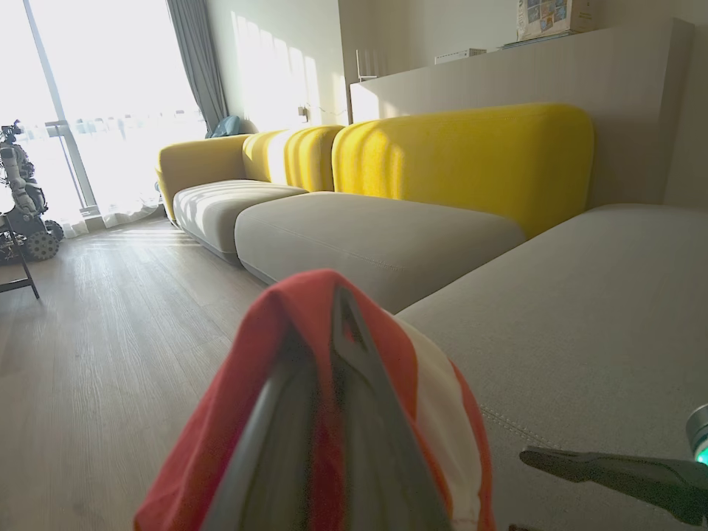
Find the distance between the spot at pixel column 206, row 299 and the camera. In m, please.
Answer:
1.633 metres
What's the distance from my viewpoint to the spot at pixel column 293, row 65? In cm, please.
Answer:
261.0 centimetres
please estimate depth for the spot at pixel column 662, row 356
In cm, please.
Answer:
47.1 centimetres
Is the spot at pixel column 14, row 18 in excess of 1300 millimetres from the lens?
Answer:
yes
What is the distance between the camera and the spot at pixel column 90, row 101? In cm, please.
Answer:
313.1 centimetres
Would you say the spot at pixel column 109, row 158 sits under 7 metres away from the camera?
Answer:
yes
